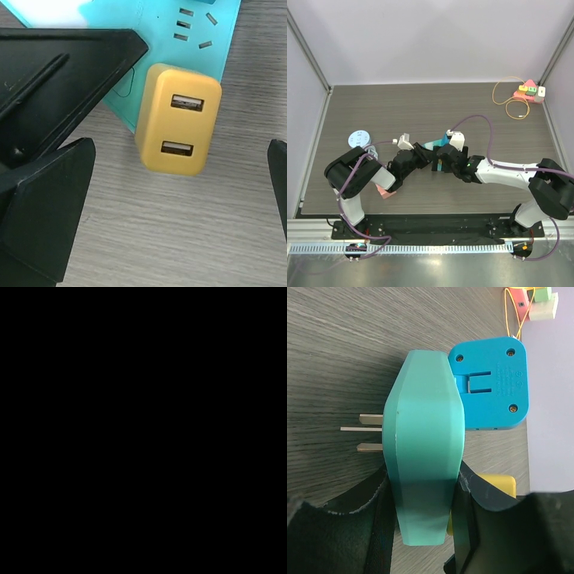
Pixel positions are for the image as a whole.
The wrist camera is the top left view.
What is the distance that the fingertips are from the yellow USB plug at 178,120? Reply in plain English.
The gap from the gripper tips to the yellow USB plug at 178,120 is around 1.6 inches.
